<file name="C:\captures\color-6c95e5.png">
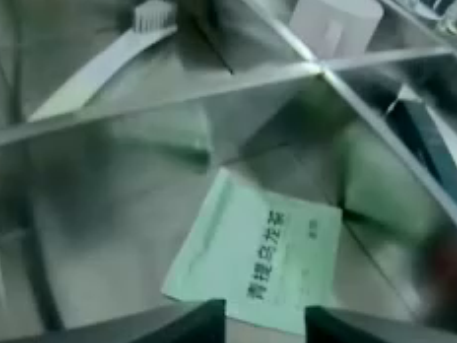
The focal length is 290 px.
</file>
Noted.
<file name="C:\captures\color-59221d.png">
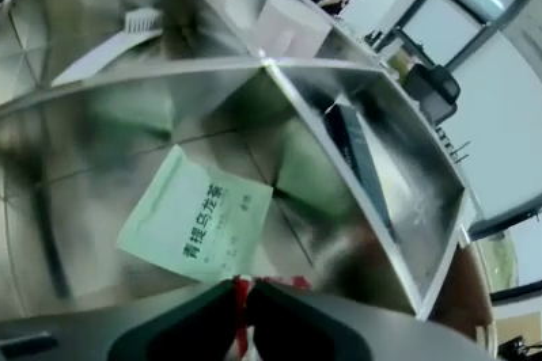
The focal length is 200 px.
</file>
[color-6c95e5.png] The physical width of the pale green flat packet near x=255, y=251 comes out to 0.089 m.
